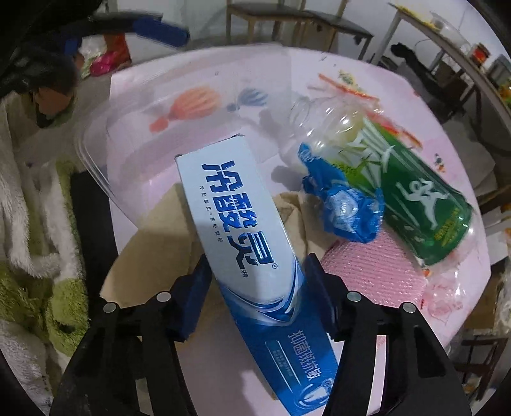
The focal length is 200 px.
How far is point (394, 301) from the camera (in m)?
0.13
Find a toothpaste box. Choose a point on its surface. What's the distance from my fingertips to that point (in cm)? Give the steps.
Where the fingertips would meet: pixel (262, 263), depth ≈ 12.9 cm
Toothpaste box: pixel (252, 260), depth ≈ 9.9 cm
Ahead = object depth − fingertip depth = 9.9 − 12.9 = -3.0 cm
Right of the fingertips ≈ -0.5 cm
Down from the fingertips ≈ -1.0 cm
Straight-line distance = √(ahead² + right² + down²) = √((-3.0)² + (-0.5)² + (-1.0)²) = 3.2 cm
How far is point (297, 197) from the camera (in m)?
0.15
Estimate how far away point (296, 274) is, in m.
0.10
